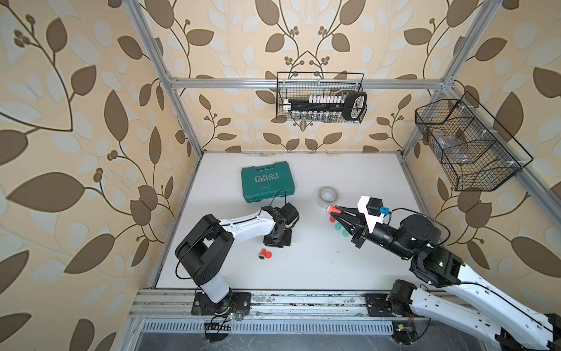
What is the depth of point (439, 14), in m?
0.76
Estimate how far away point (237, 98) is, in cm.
100.3
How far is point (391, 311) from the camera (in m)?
0.73
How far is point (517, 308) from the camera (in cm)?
43.0
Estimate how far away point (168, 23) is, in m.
0.78
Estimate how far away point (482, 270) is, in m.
0.77
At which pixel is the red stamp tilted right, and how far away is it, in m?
(261, 256), 0.849 m
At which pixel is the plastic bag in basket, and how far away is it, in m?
(455, 150), 0.715 m
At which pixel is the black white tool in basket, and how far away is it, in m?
(352, 106), 0.853 m
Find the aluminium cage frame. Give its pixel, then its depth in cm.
(451, 84), 89.6 cm
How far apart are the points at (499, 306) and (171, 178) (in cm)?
114.8
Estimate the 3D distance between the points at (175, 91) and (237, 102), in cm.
27.3
